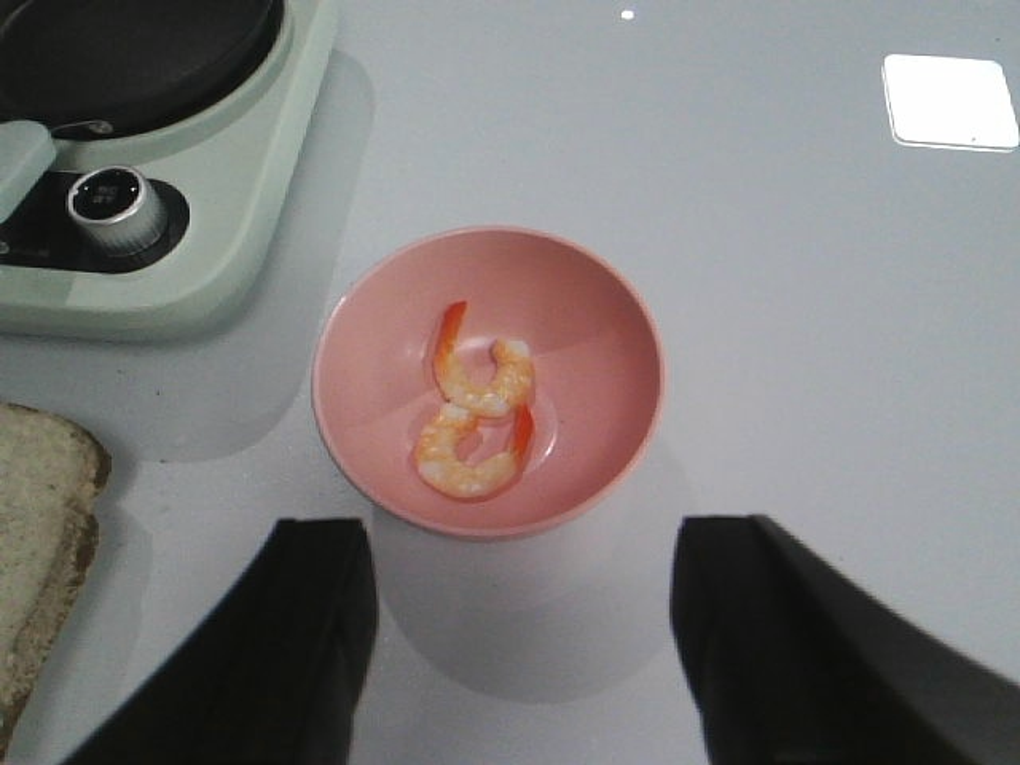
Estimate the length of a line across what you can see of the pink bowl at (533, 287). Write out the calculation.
Physical size: about 13.3 cm
Opposite edges: (313, 382), (662, 382)
Apparent size = 662 - 313 = 349 px
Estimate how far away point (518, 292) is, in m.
0.351
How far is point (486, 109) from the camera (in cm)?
45.5
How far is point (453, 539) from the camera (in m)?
0.332
